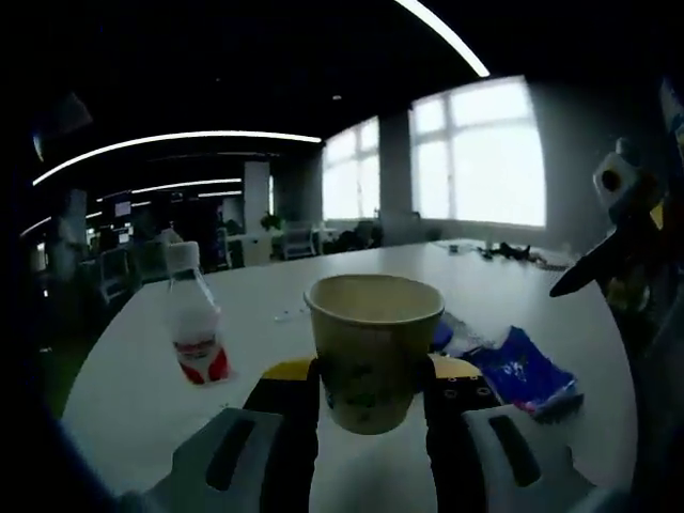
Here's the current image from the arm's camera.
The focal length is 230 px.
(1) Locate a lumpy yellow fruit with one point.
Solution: not visible
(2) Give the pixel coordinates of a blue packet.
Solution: column 528, row 373
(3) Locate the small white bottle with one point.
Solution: column 195, row 321
